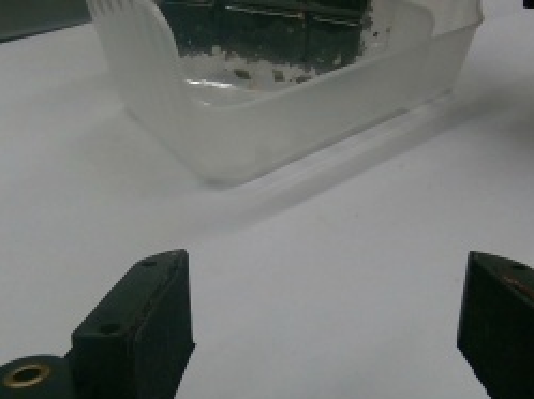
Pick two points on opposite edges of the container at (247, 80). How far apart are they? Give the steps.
Actual size ≈ 22.4 cm
Opposite edges: (119, 91), (447, 91)
Size in the image = 447 - 119 = 328 px
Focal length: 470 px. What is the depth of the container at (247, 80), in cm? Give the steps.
Distance = focal length · actual size / size in the image = 470 · 22.4 / 328 = 32.1 cm
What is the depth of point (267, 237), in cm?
23.3
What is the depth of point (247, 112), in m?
0.23
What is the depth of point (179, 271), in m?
0.09
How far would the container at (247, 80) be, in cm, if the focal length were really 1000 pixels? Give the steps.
Distance = focal length · actual size / size in the image = 1000 · 22.4 / 328 = 68.3 cm
